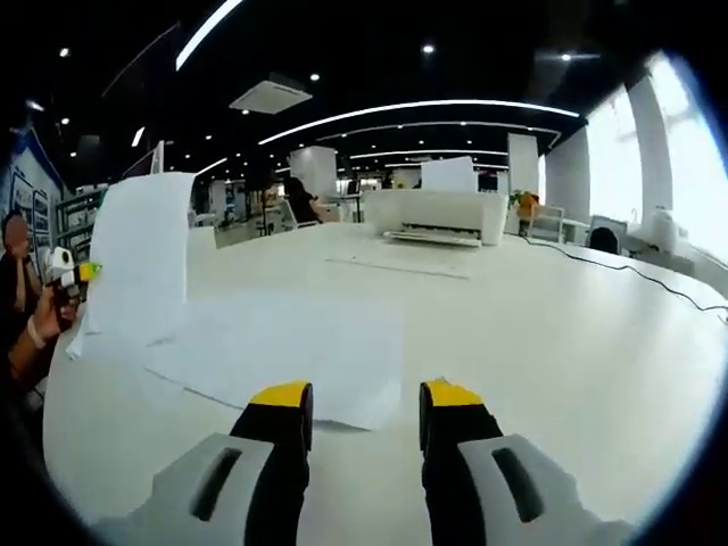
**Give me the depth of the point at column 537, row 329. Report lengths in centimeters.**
20.5 cm, roughly.

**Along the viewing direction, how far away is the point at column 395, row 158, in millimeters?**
The depth is 5200 mm.

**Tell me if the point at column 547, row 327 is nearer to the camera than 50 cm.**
Yes.

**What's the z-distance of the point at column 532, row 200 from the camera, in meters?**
That's 2.214 m.

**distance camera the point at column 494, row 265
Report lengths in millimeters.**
The depth is 432 mm.

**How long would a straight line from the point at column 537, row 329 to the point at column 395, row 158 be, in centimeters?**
It's about 578.4 cm.

